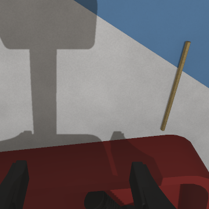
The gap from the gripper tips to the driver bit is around 3 inches.
